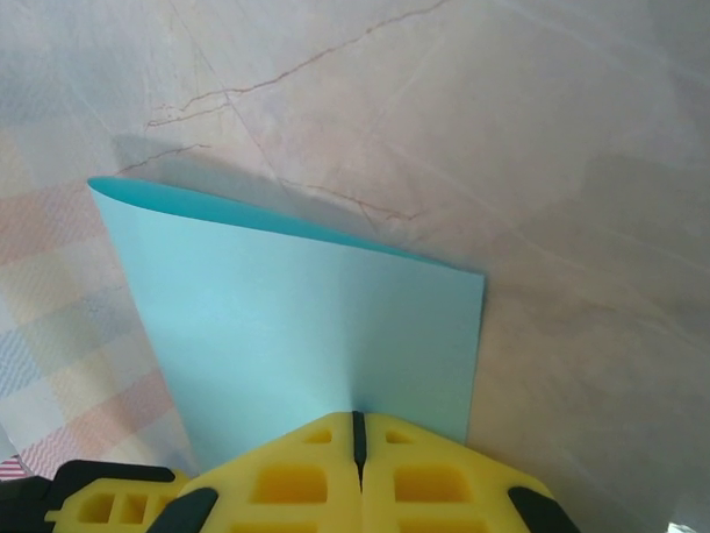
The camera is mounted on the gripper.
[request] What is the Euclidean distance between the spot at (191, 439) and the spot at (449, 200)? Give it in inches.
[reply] Approximately 5.7 inches.
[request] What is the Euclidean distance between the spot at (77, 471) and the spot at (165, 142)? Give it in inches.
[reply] Approximately 5.2 inches.
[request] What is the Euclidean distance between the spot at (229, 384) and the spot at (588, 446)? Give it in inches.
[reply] Approximately 3.6 inches.
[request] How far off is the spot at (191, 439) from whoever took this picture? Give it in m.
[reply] Approximately 0.165 metres.
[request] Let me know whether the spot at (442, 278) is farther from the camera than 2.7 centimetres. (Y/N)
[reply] Y.
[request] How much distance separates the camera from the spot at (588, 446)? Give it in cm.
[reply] Approximately 6.3 centimetres.
